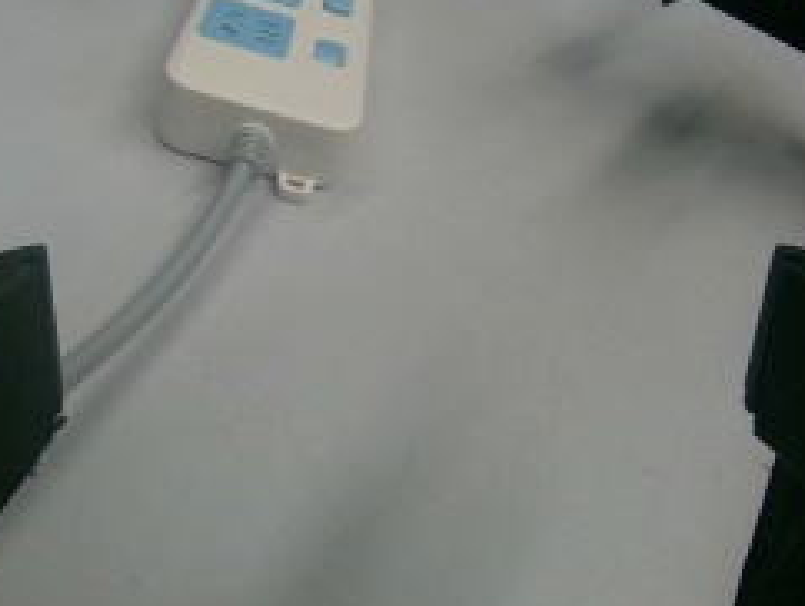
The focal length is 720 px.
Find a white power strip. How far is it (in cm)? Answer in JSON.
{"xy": [271, 58], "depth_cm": 26.4}
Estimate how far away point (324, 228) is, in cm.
24.9
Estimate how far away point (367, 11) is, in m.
0.312
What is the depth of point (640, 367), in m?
0.242
